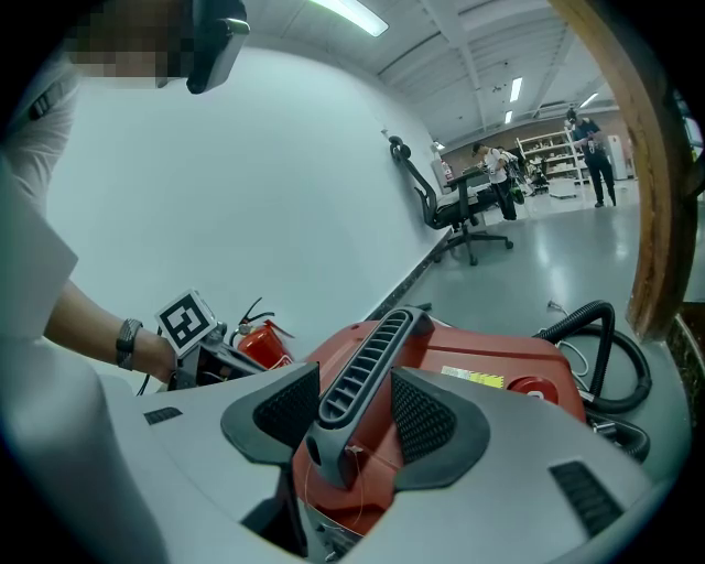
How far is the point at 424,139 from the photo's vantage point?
1953 mm

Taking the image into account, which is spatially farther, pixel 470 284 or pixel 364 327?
pixel 470 284

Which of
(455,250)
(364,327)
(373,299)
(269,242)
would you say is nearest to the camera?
(364,327)

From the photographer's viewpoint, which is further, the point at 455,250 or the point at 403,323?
the point at 455,250

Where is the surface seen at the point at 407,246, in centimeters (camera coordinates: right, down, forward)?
(40.2, -28.4, 123.6)

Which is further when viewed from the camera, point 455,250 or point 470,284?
point 455,250

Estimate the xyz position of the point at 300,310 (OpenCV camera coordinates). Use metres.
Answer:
(-0.225, 0.112, 0.662)

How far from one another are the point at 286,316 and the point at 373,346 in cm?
57.7

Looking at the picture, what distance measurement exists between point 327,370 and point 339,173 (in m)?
0.986

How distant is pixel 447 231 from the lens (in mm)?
1989

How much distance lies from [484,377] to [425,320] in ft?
0.227

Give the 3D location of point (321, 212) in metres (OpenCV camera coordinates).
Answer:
(-0.161, -0.340, 0.752)

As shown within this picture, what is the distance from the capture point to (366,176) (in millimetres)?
983

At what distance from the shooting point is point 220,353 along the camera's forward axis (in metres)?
0.186

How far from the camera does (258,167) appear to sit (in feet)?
1.820

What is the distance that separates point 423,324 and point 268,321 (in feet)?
1.641

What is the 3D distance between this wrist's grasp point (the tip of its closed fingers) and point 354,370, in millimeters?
13

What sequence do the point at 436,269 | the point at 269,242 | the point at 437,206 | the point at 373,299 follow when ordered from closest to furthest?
the point at 269,242 < the point at 373,299 < the point at 437,206 < the point at 436,269

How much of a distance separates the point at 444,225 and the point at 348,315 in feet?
3.483

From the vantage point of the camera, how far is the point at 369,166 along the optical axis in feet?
3.334

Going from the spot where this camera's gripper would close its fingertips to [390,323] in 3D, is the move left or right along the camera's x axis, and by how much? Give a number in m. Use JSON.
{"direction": "right", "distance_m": 0.039}

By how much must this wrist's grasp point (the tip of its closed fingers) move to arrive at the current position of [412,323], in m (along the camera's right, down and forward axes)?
(0.056, -0.019, 0.029)

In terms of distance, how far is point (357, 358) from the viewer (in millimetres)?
121

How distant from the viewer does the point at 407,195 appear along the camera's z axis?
1311mm

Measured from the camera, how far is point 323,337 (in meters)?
0.723

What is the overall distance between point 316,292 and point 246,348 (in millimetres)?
363

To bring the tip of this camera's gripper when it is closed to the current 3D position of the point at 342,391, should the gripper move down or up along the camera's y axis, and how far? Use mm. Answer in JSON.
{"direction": "down", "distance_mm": 21}
